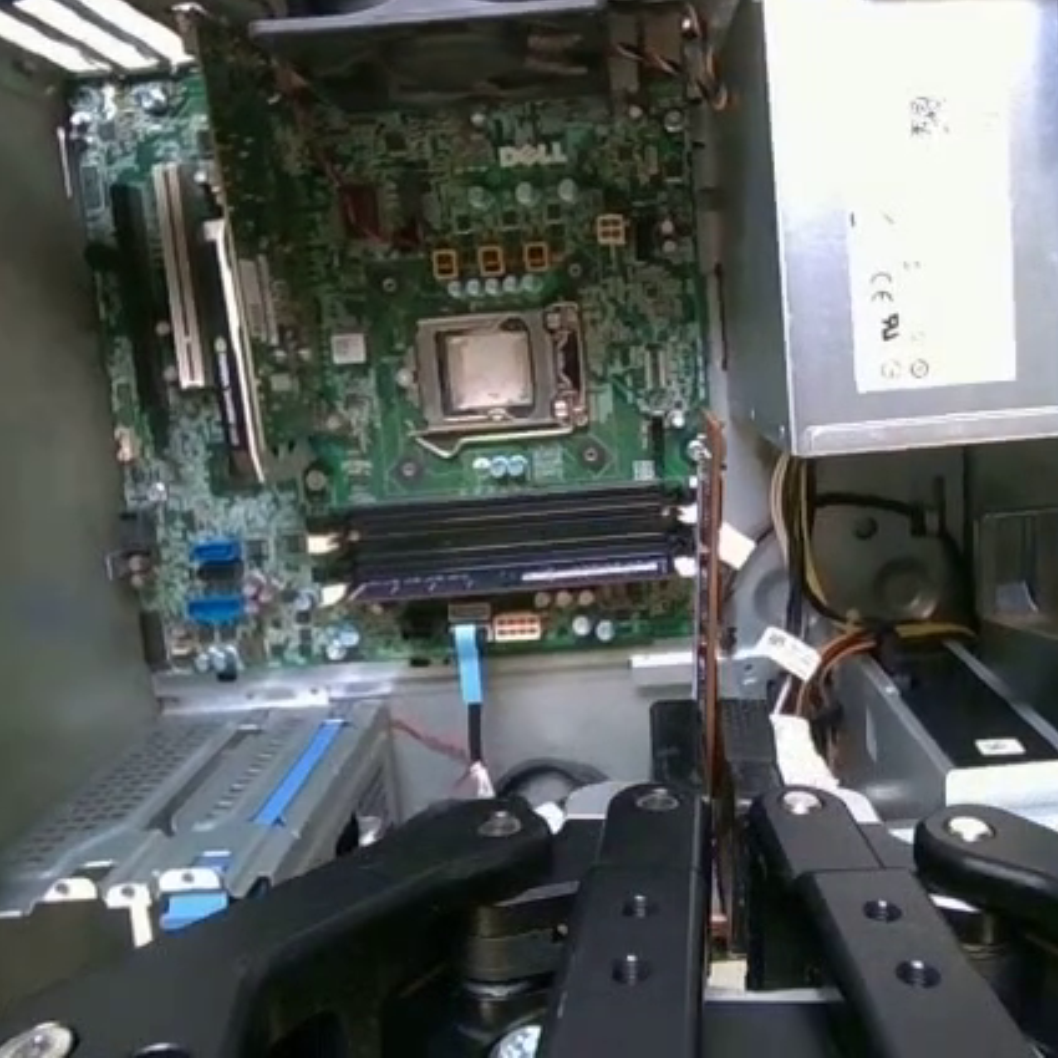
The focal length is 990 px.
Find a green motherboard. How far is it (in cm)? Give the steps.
Position in the image: (404, 247)
Endpoints: (105, 362), (703, 309)
Size in pixels = sqrt((703 - 105)^2 + (362 - 309)^2) = 600 px
Physical size ≈ 24.4 cm
Distance = focal length * physical size / size in pixels = 990 * 24.4 / 600 = 40.3 cm
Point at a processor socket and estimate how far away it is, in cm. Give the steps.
Position in the image: (504, 372)
Endpoints: (419, 390), (582, 371)
Size in pixels = sqrt((582 - 419)^2 + (390 - 371)^2) = 164 px
Physical size ≈ 6.6 cm
Distance = focal length * physical size / size in pixels = 990 * 6.6 / 164 = 39.8 cm
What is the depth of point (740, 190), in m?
0.33
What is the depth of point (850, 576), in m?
0.42
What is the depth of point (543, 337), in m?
0.40
